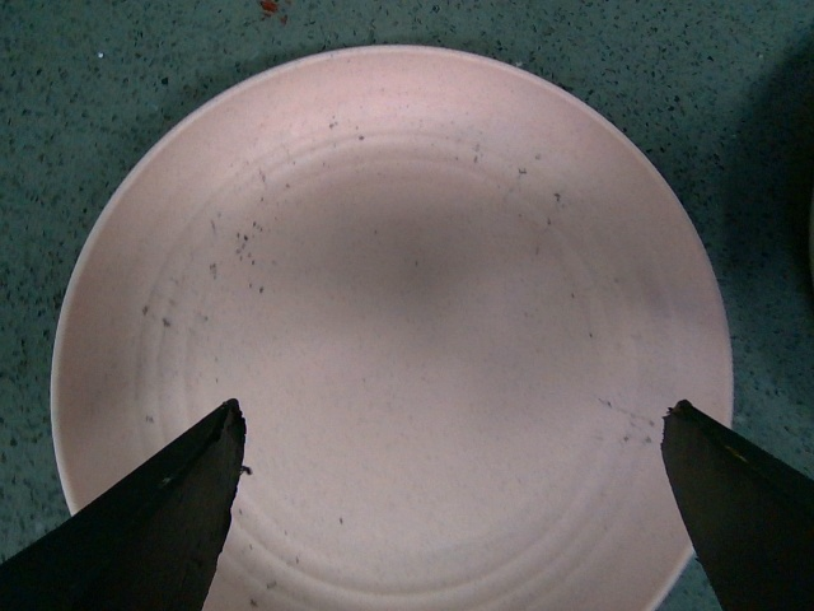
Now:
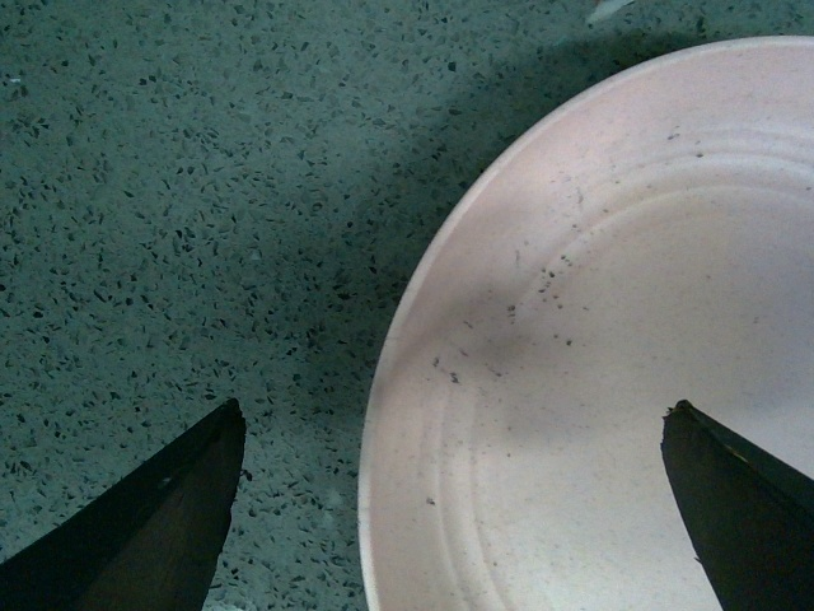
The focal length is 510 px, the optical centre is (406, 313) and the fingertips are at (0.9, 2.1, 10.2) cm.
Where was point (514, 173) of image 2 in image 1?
[178, 161]
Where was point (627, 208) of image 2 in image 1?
[306, 182]
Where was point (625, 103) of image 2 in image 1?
[272, 101]
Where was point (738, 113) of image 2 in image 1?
[381, 104]
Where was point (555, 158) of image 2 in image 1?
[224, 146]
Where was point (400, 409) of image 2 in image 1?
[104, 345]
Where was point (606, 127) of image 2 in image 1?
[265, 120]
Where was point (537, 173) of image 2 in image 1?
[210, 158]
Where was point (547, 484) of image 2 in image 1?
[249, 401]
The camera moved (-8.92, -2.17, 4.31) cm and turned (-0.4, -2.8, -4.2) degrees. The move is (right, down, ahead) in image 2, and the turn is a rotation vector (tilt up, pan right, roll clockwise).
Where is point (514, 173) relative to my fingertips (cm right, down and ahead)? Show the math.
In image 1: (178, 161)
Lens distortion: small
With the camera's turn undone = (178, 161) rotated by (0.4, 2.8, 4.2) degrees = (218, 145)
Parallax in x = 218 - 514 = -296 px
Pixels from centre = 218 - 406 = -188 px
Depth = (focal length · move right - pixels from centre · move ahead) / parallax = (510 · (-8.92) - (-188) · 4.31) / (-296) = (-4549.2 - (-810.28)) / (-296) = -3738.92 / (-296) = 12.6 cm
Right of the camera = (x - centre x) · depth / focal length = (514 - 406) · 12.6 / 510 = 2.7 cm
Down from the camera = (y - centre y) · depth / focal length = (173 - 313) · 12.6 / 510 = -3.5 cm
From the fingertips = (right, down, depth) - fingertips = (2.7, -3.5, 12.6) - (0.9, 2.1, 10.2) = (1.8, -5.6, 2.4) cm
Would closing now pinch that exact spot? no
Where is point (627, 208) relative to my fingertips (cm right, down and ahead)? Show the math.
In image 1: (306, 182)
Lens distortion: small
With the camera's turn undone = (306, 182) rotated by (0.4, 2.8, 4.2) degrees = (341, 173)
Parallax in x = 341 - 627 = -286 px
Pixels from centre = 341 - 406 = -65 px
Depth = (focal length · move right - pixels from centre · move ahead) / parallax = (510 · (-8.92) - (-65) · 4.31) / (-286) = (-4549.2 - (-280.15)) / (-286) = -4269.05 / (-286) = 14.9 cm
Right of the camera = (x - centre x) · depth / focal length = (627 - 406) · 14.9 / 510 = 6.5 cm
Down from the camera = (y - centre y) · depth / focal length = (208 - 313) · 14.9 / 510 = -3.1 cm
From the fingertips = (right, down, depth) - fingertips = (6.5, -3.1, 14.9) - (0.9, 2.1, 10.2) = (5.6, -5.2, 4.7) cm
Would closing now pinch that exact spot? no
